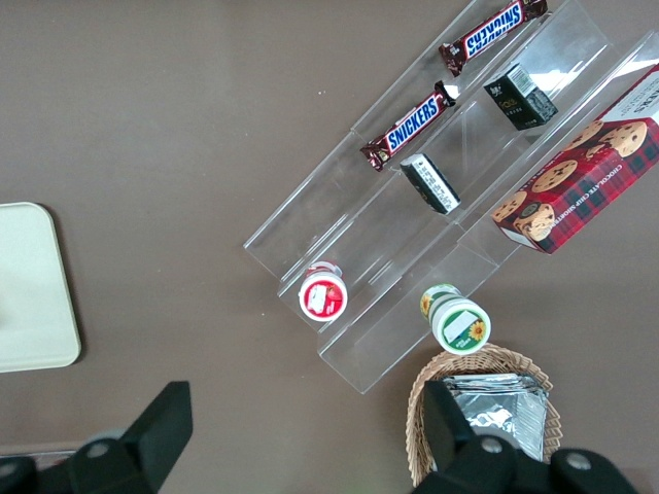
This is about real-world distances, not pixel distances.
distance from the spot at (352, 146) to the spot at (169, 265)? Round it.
Approx. 13 in.
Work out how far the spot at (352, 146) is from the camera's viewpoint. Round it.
Approx. 23 in.
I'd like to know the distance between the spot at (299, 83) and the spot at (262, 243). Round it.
Approx. 9 in.
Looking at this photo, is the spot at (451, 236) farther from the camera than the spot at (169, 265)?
No.
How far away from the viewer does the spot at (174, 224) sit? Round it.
Approx. 24 in.
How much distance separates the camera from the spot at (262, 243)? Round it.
Approx. 24 in.
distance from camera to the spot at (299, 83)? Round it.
Approx. 22 in.
